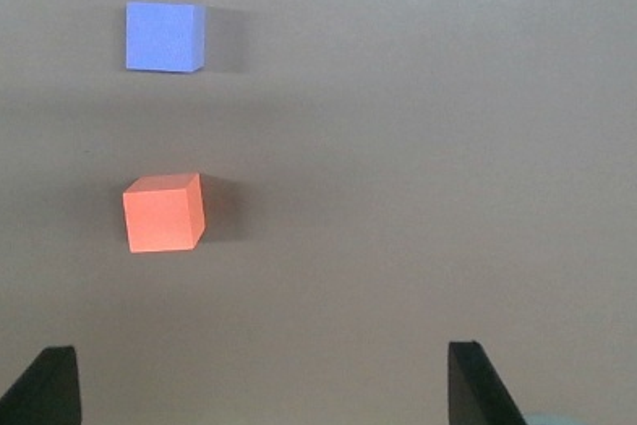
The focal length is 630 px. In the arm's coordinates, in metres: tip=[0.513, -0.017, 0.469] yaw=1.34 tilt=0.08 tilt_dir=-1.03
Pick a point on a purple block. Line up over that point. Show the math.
Purple block: at (164, 36)
Where the gripper would land: (318, 103)
Offset right in the image ≈ -0.133 m
Offset up in the image ≈ 0.069 m
Image right, in the arm's axes = (cos(yaw), sin(yaw)) = (cos(1.34), sin(1.34)) = (0.229, 0.973)
Image up, in the arm's axes = (-sin(yaw), cos(yaw)) = (-0.973, 0.229)
Move = offset right × image right + offset up × image up = -0.133 × (0.229, 0.973) + 0.069 × (-0.973, 0.229) = (-0.098, -0.114) m
Goal = tip + move = (0.513, -0.017) + (-0.098, -0.114) = (0.415, -0.131) m
Distance to move = √((-0.098)² + (-0.114)²) = 0.150 m
Lined up to begin with (within 0.02 m)? 0.150 ≥ 0.02, so no
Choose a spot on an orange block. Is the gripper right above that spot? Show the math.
Orange block: at (164, 211)
Where the gripper would land: (318, 103)
Offset right in the image ≈ -0.144 m
Offset up in the image ≈ -0.094 m
Image right, in the arm's axes = (cos(yaw), sin(yaw)) = (cos(1.34), sin(1.34)) = (0.229, 0.973)
Image up, in the arm's axes = (-sin(yaw), cos(yaw)) = (-0.973, 0.229)
Move = offset right × image right + offset up × image up = -0.144 × (0.229, 0.973) + (-0.094) × (-0.973, 0.229) = (0.058, -0.162) m
Goal = tip + move = (0.513, -0.017) + (0.058, -0.162) = (0.571, -0.179) m
Distance to move = √(0.058² + (-0.162)²) = 0.172 m
Lined up (within 0.02 m)? 0.172 ≥ 0.02, so no
